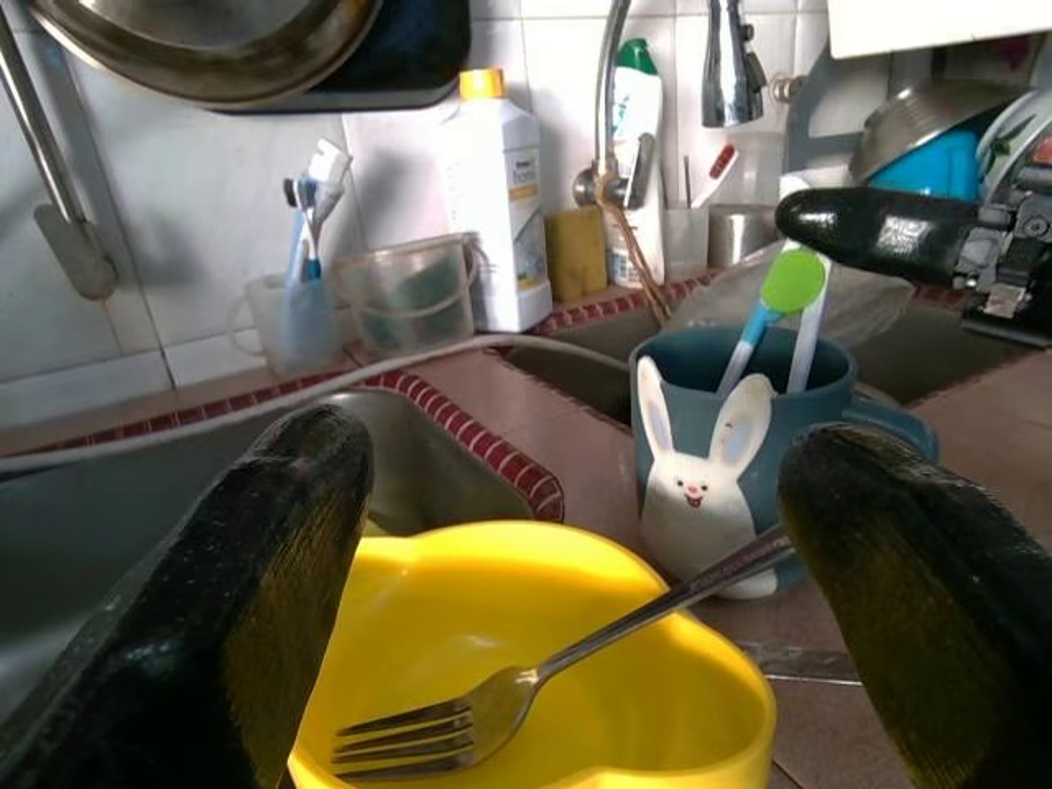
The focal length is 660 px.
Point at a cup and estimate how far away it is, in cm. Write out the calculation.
Pixel: (293, 316)
Edge pixels: (270, 275), (293, 376)
Span in pixels = sqrt((293 - 270)^2 + (376 - 275)^2) = 104 px
True span ≈ 9.2 cm
Depth = focal length * true span / span in pixels = 660 * 9.2 / 104 = 58.4 cm
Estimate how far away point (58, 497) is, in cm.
47.2
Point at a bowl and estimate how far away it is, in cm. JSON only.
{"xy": [454, 604], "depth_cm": 23.3}
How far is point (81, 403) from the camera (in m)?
0.540
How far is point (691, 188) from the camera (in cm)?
75.9
